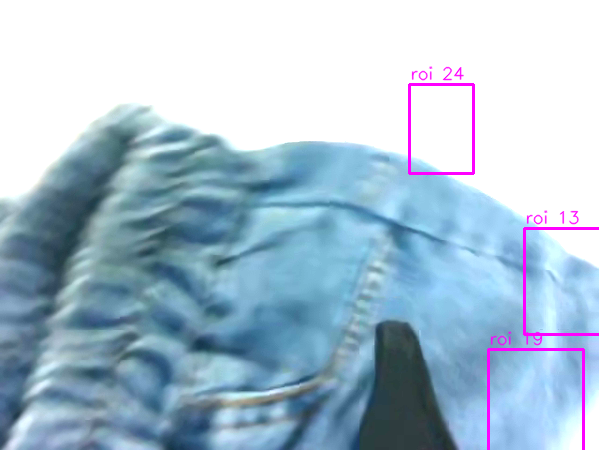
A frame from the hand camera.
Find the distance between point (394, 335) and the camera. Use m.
0.117 meters
